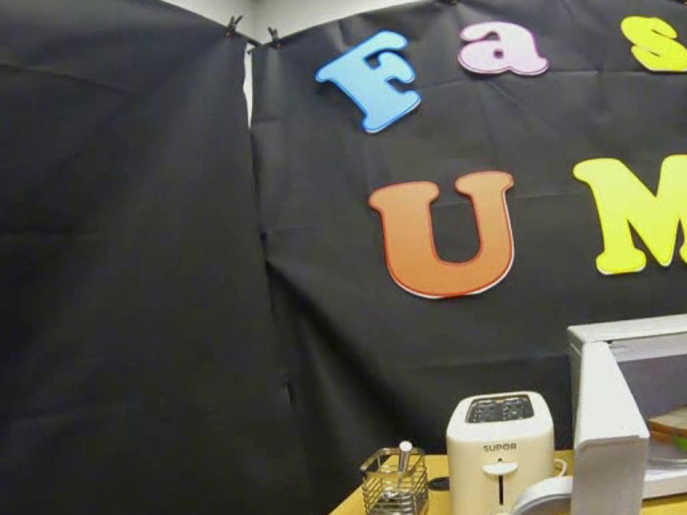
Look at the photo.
What is the true 3D distance from the point at x=35, y=514 to the point at x=639, y=191?
=> 132.5 centimetres
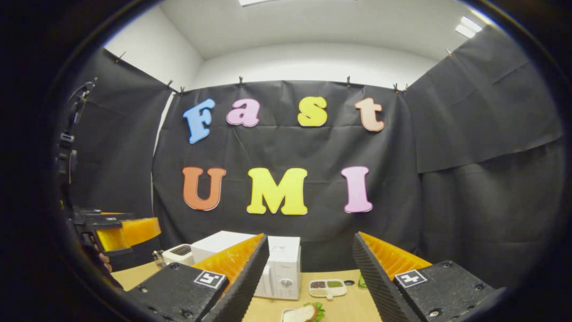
What is the true 3D distance from the point at x=350, y=173 to the point at x=420, y=228?
=> 60.8 centimetres
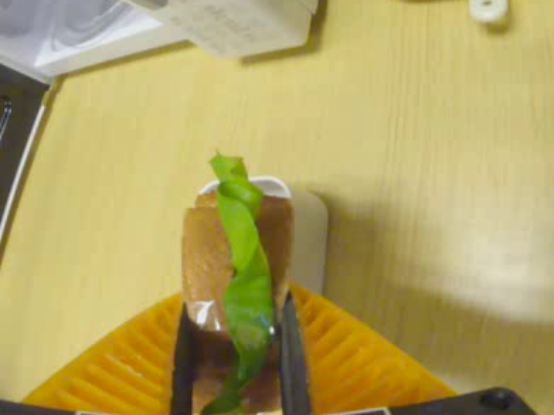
What is the true 3D distance from the point at x=115, y=169 to the point at x=442, y=21?
=> 30.9 centimetres
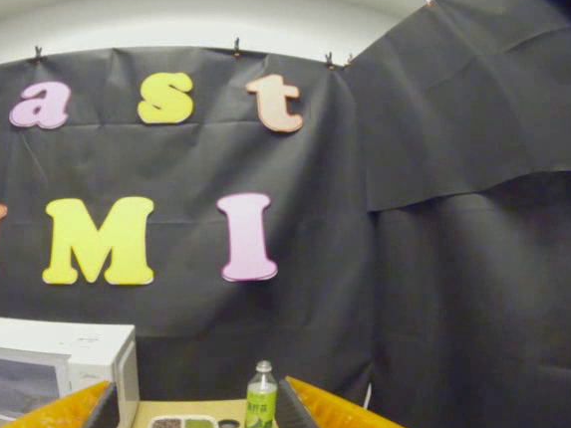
What is the true 3D distance from the point at x=13, y=199 to the point at x=269, y=113?
=> 93.5 centimetres
